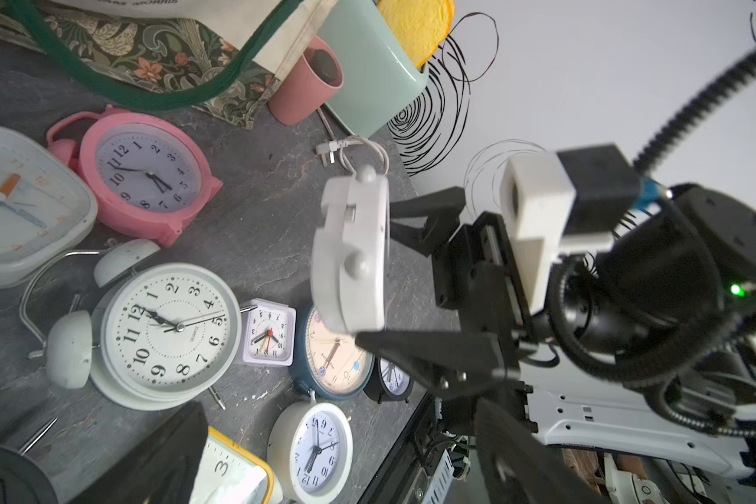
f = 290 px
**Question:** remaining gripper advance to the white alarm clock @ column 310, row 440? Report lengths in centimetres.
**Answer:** Estimated 12.7cm.

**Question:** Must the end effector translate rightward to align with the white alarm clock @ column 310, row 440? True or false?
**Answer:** False

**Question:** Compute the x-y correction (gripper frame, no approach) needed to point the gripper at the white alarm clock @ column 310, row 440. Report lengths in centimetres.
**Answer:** Go 3.2cm to the left and 22.2cm down.

